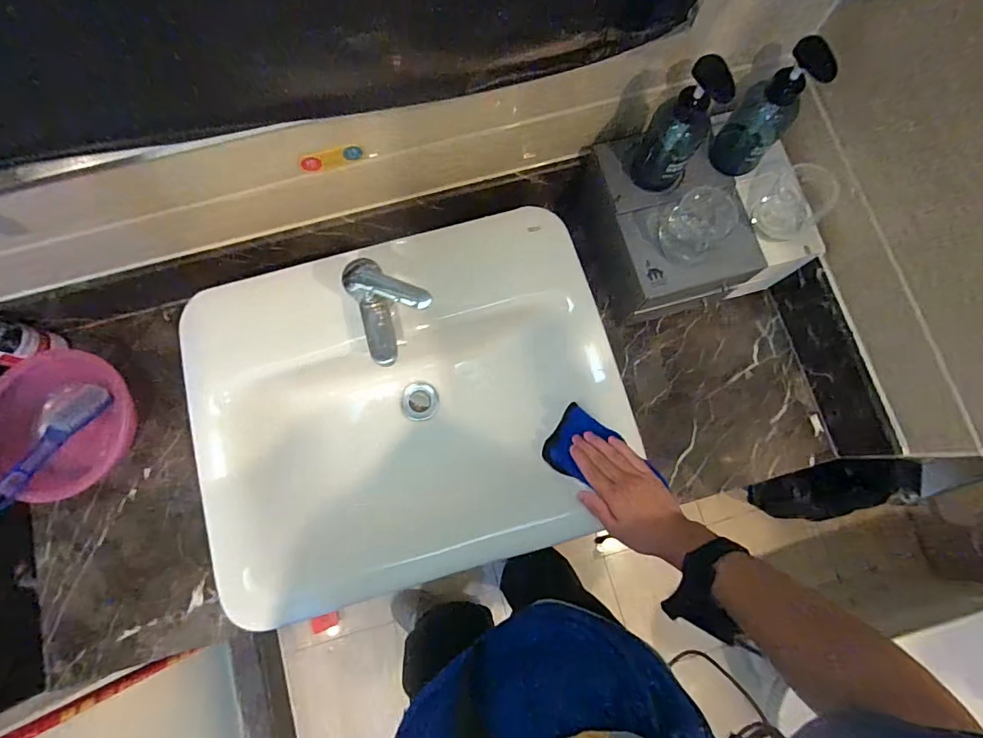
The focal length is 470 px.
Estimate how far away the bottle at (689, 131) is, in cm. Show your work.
Edges: (723, 58), (641, 188)
Real span ≈ 18.0 cm
Span in pixels = √((723 − 641)² + (188 − 58)²) = 154 px
Distance from the camera = focal length × real span / span in pixels = 470 × 18.0 / 154 = 54.9 cm
